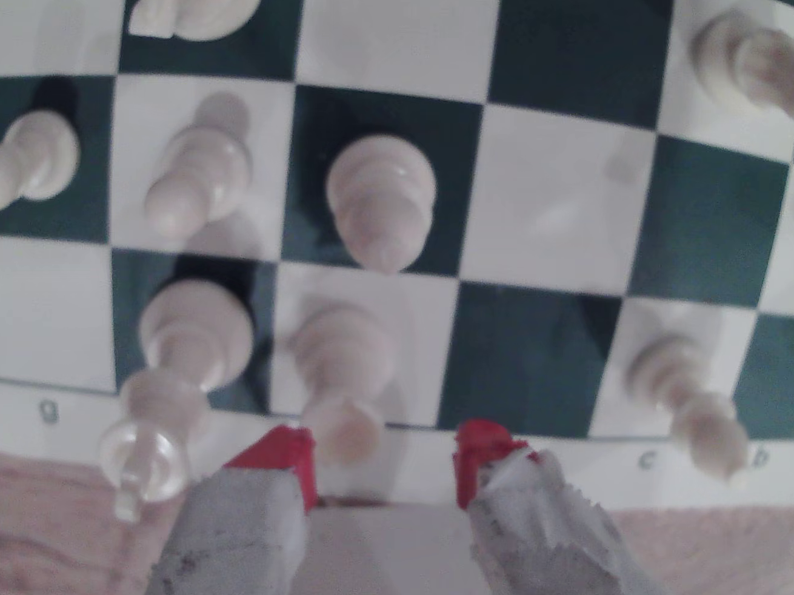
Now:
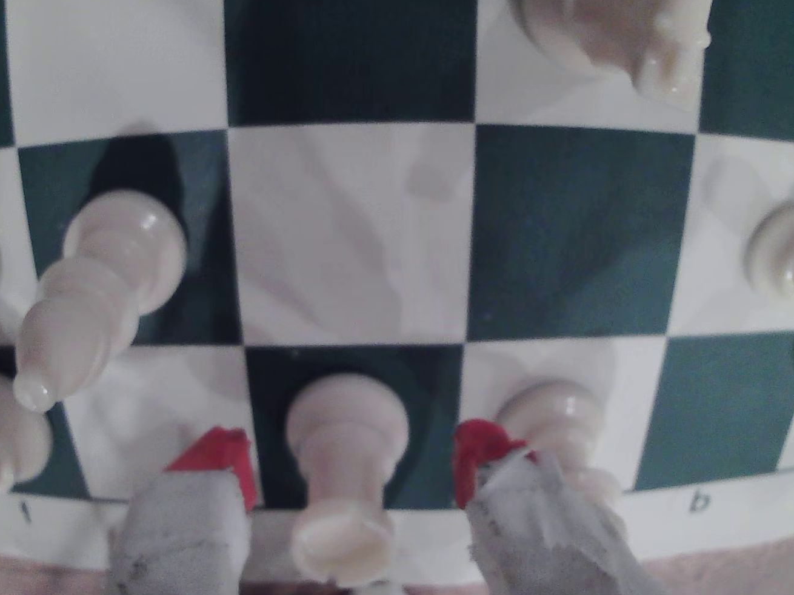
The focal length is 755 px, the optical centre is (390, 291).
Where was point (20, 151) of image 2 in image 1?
[298, 87]
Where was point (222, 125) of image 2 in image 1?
[481, 101]
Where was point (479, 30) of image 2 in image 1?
[667, 66]
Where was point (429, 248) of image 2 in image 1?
[612, 220]
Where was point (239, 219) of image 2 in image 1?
[479, 176]
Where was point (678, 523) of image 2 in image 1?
[743, 474]
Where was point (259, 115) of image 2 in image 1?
[510, 98]
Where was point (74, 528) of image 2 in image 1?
[243, 446]
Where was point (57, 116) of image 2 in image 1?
[342, 66]
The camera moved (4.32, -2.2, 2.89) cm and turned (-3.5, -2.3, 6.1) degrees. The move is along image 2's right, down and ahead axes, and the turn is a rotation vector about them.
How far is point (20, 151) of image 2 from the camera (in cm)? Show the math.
Match in image 1: (298, 87)
Lens distortion: too large to triangulate
Estimated depth ≈ 10.5 cm
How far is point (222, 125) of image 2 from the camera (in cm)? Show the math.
Match in image 1: (481, 101)
Lens distortion: too large to triangulate
Estimated depth ≈ 10.6 cm
